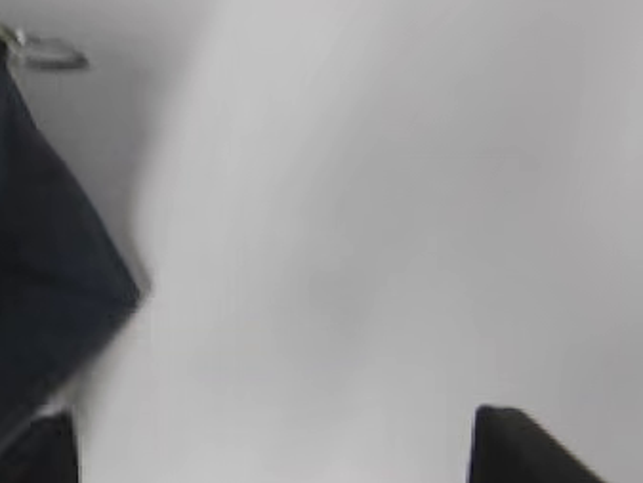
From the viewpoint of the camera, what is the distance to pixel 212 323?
0.326 m

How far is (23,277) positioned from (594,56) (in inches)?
8.49

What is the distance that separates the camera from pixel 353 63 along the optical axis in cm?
34.9

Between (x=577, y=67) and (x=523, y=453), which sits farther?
(x=577, y=67)

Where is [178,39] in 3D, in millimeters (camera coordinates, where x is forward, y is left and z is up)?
(351, 54, 76)

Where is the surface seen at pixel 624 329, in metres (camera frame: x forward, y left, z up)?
(0.325, -0.103, -0.030)

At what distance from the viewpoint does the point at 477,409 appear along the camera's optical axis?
31.9 centimetres

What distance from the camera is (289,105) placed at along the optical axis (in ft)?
1.131

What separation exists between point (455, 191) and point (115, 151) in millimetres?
124

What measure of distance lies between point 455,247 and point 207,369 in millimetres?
97

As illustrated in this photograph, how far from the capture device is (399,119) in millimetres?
343

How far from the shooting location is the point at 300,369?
0.322 meters

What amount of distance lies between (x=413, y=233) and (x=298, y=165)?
4.8 centimetres

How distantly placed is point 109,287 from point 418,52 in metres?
0.141

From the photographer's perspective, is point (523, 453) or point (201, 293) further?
point (201, 293)

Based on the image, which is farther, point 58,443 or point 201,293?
point 201,293

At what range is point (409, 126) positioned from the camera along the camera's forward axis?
34.3 centimetres

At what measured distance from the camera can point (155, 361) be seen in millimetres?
323

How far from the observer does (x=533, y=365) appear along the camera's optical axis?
1.058 ft

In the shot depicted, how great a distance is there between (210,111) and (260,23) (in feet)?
0.127

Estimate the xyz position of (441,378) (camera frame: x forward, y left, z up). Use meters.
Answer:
(0.321, -0.041, -0.047)
